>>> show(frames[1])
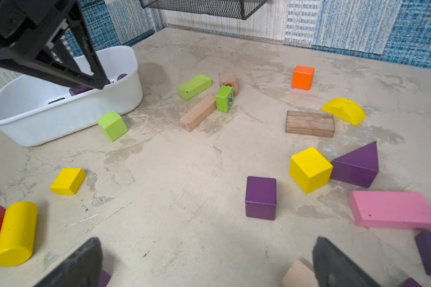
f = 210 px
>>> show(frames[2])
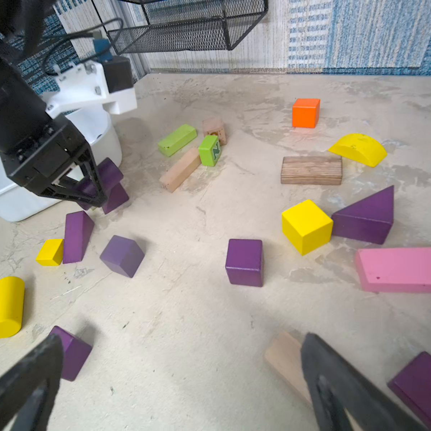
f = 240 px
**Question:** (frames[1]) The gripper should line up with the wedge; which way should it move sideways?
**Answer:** right

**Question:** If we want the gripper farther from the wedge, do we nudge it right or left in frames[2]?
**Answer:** left

